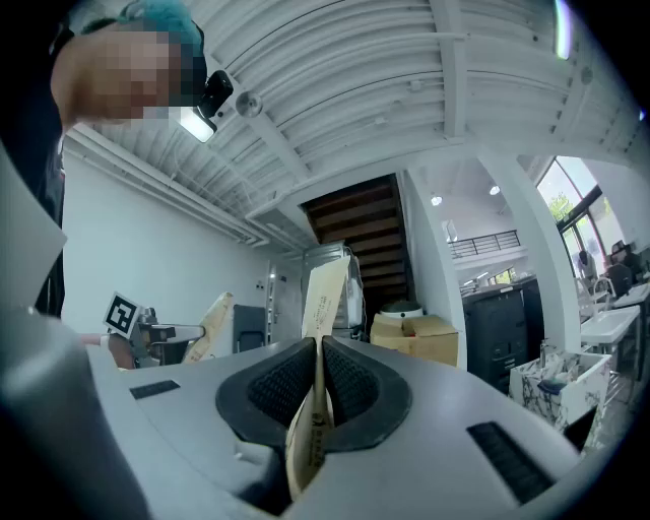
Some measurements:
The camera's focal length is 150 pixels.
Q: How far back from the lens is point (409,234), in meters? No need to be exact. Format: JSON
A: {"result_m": 2.16}
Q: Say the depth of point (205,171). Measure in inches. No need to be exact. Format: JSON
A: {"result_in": 58}
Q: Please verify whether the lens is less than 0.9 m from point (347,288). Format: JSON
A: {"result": false}
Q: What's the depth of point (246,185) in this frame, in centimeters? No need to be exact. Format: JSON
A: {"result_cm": 179}
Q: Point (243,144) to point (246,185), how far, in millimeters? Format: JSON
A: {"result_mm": 591}
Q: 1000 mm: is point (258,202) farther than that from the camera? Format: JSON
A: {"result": true}
